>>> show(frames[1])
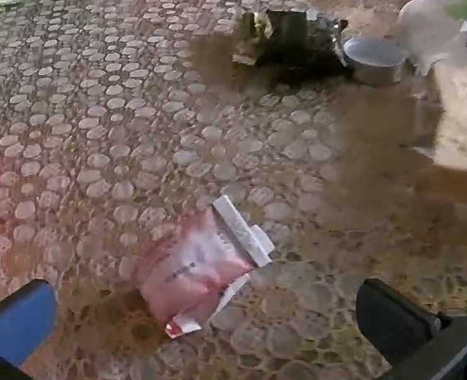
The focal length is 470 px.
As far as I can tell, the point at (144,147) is 240 millimeters from the camera.
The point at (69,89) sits 285 millimeters from the camera.
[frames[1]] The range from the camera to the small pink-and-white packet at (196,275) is 157 millimeters.
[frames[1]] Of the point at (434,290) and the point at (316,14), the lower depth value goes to the point at (434,290).
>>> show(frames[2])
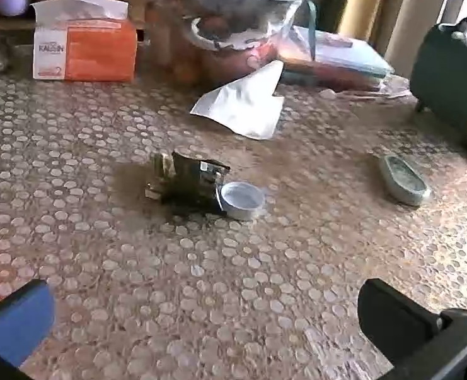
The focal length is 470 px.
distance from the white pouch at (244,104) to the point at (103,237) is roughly 265 millimeters
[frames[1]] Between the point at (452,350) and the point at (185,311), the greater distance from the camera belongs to the point at (185,311).
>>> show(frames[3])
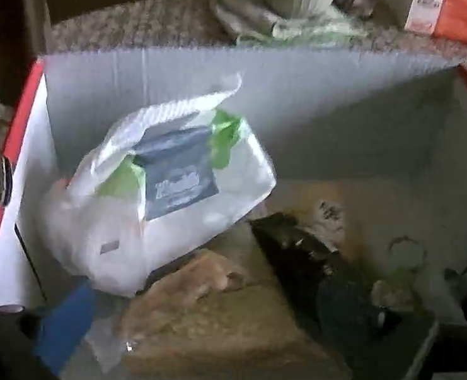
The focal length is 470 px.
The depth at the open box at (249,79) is 284 millimeters.
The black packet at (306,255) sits 211 millimeters from the camera.
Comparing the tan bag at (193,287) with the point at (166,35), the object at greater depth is the point at (166,35).
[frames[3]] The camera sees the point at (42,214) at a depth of 211 millimeters.
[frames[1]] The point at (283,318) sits 167 millimeters from the camera.
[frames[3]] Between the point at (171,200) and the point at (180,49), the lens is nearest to the point at (171,200).
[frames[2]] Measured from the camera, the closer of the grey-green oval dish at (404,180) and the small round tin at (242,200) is the small round tin.
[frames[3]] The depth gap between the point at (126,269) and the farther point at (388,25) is 358 millimeters.
